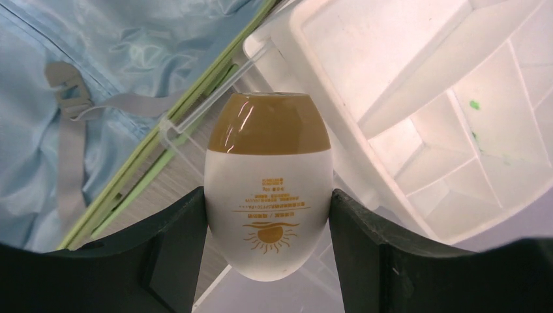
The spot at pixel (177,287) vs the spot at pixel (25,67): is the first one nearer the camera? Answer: yes
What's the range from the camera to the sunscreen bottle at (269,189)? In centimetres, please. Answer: 11.8 centimetres
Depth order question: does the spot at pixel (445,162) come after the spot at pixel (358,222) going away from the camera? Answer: yes
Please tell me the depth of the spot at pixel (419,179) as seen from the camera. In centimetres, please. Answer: 21.8 centimetres
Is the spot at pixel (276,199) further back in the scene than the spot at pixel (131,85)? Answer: no
